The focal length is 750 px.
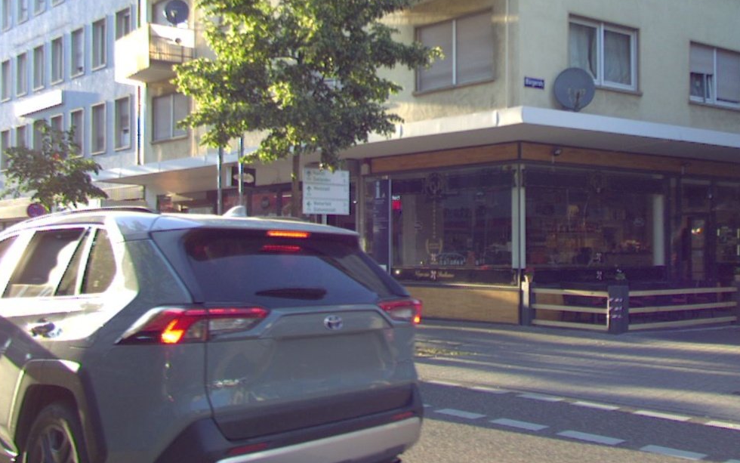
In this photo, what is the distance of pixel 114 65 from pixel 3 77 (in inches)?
427

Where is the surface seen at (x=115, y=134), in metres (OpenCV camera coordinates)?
(-8.93, -3.34, 27.31)

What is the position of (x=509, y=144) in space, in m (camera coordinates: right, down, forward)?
(2.82, -1.71, 15.04)

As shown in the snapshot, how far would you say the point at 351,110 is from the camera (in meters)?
12.9

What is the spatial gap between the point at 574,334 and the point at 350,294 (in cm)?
1071

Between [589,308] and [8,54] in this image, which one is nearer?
[589,308]

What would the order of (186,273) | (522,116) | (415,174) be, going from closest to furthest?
(186,273)
(522,116)
(415,174)

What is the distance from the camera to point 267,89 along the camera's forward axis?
13.3 meters

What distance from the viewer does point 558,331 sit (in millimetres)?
14064

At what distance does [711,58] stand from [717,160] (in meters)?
2.48

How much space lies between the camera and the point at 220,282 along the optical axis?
3.34 metres

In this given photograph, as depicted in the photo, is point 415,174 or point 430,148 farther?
point 415,174

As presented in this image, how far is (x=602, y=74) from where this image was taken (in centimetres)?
1619

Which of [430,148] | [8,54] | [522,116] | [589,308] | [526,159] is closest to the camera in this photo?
[522,116]

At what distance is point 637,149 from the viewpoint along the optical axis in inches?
633

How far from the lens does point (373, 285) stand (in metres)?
3.93

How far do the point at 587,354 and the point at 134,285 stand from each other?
374 inches

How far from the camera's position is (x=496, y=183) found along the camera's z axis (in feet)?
49.8

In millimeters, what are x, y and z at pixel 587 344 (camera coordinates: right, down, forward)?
(3657, 1846, 12404)

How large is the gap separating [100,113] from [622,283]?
21.5m

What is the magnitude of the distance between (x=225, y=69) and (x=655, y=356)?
840cm

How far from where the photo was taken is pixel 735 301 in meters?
18.1
